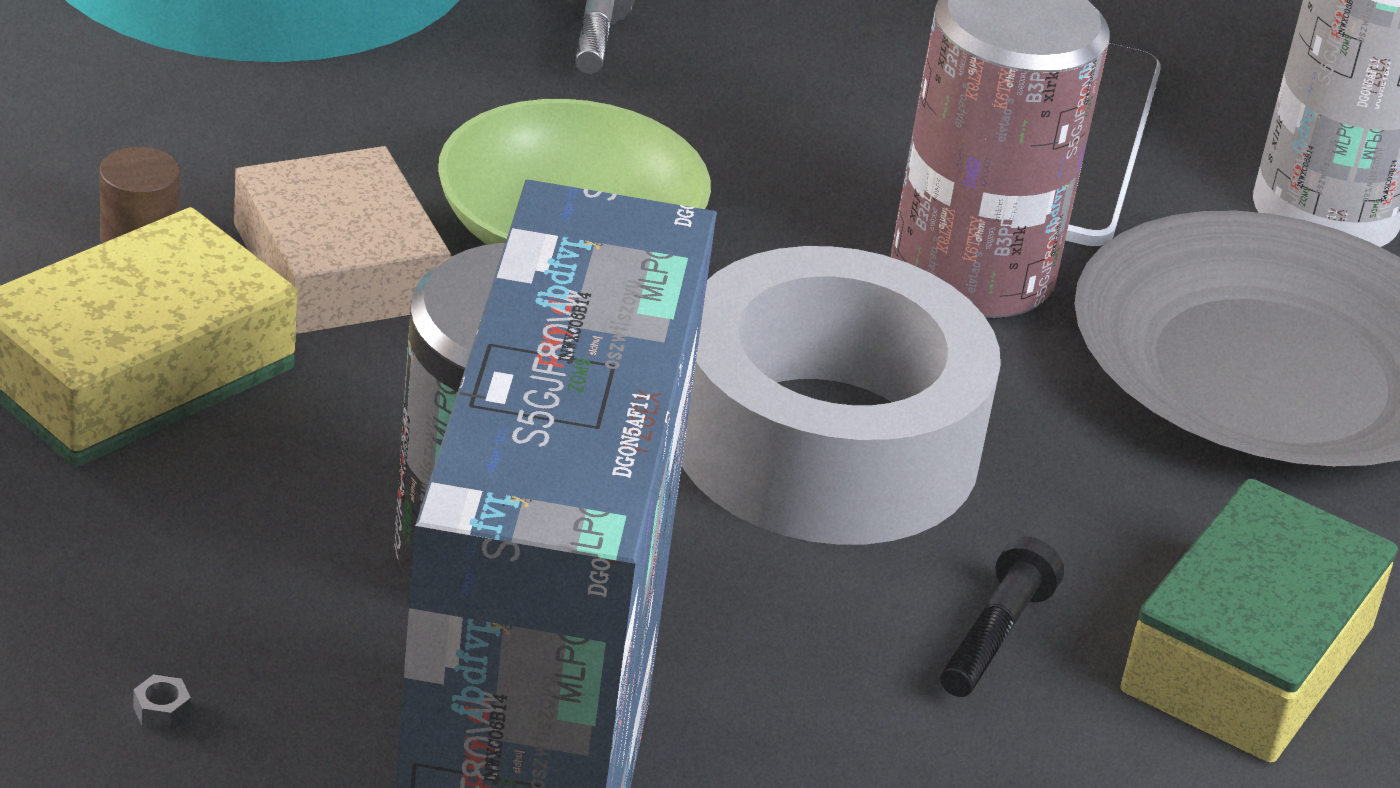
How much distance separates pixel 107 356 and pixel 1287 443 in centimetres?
43.6

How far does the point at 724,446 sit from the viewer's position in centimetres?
115.6

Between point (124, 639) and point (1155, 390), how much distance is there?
40.1 cm

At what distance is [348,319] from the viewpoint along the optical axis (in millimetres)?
1227

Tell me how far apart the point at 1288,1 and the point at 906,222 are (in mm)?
316

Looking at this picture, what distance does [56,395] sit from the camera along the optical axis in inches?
44.71

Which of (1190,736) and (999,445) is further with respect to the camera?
(999,445)

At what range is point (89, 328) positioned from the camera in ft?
3.775

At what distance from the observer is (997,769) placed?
1.080 metres

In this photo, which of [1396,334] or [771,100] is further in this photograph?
[771,100]

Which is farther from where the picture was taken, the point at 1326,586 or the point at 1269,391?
the point at 1269,391

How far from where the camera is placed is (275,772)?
104.3 cm

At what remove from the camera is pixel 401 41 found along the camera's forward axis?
1.388 m

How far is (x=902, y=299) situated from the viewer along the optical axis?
1203 mm

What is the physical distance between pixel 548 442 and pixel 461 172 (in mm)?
434

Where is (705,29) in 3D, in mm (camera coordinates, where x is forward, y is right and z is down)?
(1423, 2, -158)

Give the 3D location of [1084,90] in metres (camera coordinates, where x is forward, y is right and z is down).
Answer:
(1.219, 0.143, -0.113)
